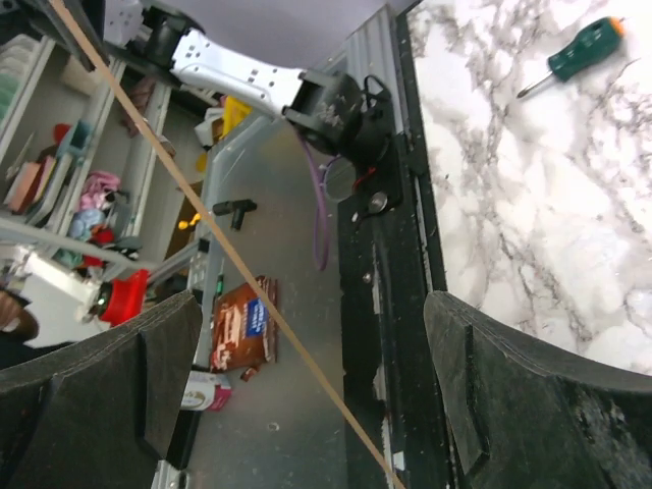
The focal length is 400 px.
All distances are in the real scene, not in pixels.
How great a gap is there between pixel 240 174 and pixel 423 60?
1.521ft

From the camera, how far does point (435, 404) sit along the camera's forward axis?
1.285 ft

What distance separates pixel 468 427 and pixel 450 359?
20mm

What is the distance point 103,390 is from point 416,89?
561 millimetres

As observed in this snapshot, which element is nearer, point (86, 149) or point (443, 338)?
point (443, 338)

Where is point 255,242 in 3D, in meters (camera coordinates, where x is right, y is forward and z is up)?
(-0.135, 0.737, 0.007)

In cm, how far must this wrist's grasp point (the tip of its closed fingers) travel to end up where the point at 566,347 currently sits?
27.4

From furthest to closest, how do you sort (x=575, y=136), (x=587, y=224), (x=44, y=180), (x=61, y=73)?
(x=61, y=73) > (x=44, y=180) > (x=575, y=136) > (x=587, y=224)

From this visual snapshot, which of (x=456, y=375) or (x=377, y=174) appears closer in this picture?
(x=456, y=375)

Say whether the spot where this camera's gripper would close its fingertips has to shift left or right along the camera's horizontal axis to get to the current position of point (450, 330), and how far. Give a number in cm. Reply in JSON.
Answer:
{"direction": "right", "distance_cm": 4.3}

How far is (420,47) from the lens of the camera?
57.7 centimetres

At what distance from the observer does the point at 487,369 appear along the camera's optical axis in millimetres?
92

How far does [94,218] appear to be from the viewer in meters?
2.15

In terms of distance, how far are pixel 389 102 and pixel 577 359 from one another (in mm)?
552

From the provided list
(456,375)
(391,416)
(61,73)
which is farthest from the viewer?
(61,73)

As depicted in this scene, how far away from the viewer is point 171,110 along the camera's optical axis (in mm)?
2859

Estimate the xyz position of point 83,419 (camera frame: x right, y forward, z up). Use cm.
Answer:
(-4.8, 7.7, -3.3)

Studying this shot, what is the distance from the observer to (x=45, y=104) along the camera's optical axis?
2.26 meters

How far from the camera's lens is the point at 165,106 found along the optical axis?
253.4cm

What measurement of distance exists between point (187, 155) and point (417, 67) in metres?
2.62

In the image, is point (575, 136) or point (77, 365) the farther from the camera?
point (575, 136)

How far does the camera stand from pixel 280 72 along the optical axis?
0.48 m

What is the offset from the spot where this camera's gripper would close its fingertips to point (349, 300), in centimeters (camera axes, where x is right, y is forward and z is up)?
(3.3, 36.8, -4.9)

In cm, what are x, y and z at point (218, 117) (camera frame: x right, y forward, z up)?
(-73.1, 264.3, 85.5)

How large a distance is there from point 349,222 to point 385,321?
0.519ft

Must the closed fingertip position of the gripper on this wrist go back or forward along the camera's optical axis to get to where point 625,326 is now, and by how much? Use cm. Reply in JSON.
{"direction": "forward", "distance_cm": 15.1}

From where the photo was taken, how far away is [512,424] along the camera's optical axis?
80 millimetres
